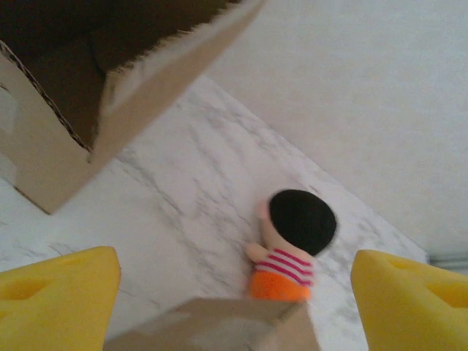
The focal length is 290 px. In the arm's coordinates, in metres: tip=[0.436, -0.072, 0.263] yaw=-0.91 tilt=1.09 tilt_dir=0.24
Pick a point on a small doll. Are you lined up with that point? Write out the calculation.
Small doll: pixel (294, 245)
Spot straight below the gripper: (77, 286)
Gap right in the image ≈ 0.236 m
Gap up in the image ≈ 0.061 m
Image right, in the arm's axes = (cos(yaw), sin(yaw)) = (cos(-0.91), sin(-0.91)) = (0.614, -0.790)
Image up, in the arm's axes = (-sin(yaw), cos(yaw)) = (0.790, 0.614)
Move = gap right × image right + gap up × image up = 0.236 × (0.614, -0.790) + 0.061 × (0.790, 0.614) = (0.193, -0.149) m
New position = tip + move = (0.436, -0.072) + (0.193, -0.149) = (0.629, -0.221) m
Length of the move = √(0.193² + (-0.149)²) = 0.244 m
Lined up (within 0.02 m)? 0.244 ≥ 0.02, so no
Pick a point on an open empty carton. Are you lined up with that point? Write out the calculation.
Open empty carton: pixel (88, 81)
Spot straight below the gripper: (77, 286)
Gap right in the image ≈ -0.041 m (measured parallel to the ground, though from here the point appears right of the landing spot)
Gap up in the image ≈ 0.228 m
Image right, in the arm's axes = (cos(yaw), sin(yaw)) = (cos(-0.91), sin(-0.91)) = (0.614, -0.790)
Image up, in the arm's axes = (-sin(yaw), cos(yaw)) = (0.790, 0.614)
Move = gap right × image right + gap up × image up = -0.041 × (0.614, -0.790) + 0.228 × (0.790, 0.614) = (0.155, 0.172) m
New position = tip + move = (0.436, -0.072) + (0.155, 0.172) = (0.591, 0.100) m
Length of the move = √(0.155² + 0.172²) = 0.232 m
Lined up (within 0.02 m)? 0.232 ≥ 0.02, so no
